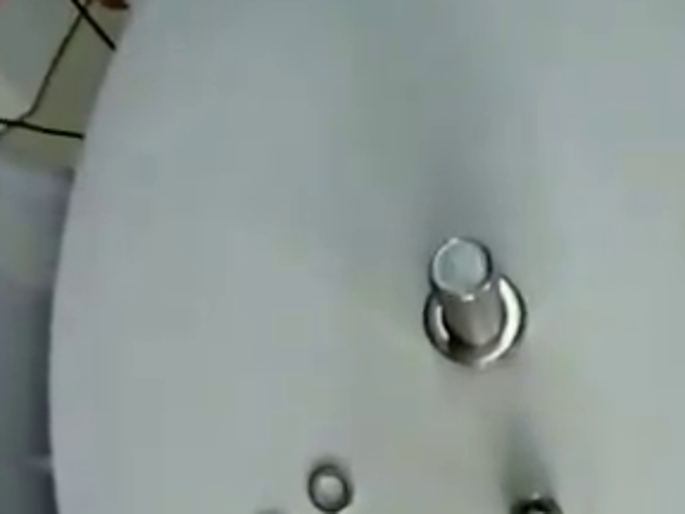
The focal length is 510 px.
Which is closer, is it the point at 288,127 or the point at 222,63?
the point at 288,127

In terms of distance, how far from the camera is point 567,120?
0.680 feet

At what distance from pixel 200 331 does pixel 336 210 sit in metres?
0.082

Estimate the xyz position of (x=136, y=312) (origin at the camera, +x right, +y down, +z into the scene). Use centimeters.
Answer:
(-10.7, 2.4, 24.3)

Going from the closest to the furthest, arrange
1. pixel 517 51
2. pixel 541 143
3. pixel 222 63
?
pixel 541 143
pixel 517 51
pixel 222 63

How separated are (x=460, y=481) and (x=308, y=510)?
0.061 m

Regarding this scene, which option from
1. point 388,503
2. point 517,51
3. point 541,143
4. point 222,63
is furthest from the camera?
point 222,63

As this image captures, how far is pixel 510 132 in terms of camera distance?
213 mm

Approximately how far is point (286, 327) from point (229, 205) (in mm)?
72

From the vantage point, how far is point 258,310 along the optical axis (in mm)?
218

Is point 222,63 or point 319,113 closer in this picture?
point 319,113

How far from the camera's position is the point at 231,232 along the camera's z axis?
23.9 cm

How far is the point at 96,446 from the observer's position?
225 millimetres

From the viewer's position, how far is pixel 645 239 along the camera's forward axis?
17.5 centimetres

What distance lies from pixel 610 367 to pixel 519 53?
16.1 centimetres

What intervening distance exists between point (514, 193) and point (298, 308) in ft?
0.334

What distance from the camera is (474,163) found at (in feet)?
0.696

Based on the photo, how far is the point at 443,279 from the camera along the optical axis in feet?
0.418

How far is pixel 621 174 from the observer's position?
18.9cm

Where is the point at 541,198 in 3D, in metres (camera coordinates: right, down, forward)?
(0.080, -0.025, 0.196)

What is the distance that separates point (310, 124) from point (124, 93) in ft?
0.546

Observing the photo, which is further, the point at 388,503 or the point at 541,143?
the point at 541,143

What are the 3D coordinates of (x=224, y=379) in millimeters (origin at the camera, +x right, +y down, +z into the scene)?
(-53, 50, 212)
